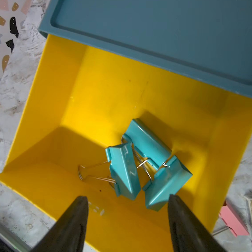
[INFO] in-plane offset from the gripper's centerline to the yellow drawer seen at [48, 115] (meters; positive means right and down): -0.095, -0.013
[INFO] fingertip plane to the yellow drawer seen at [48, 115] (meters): 0.094
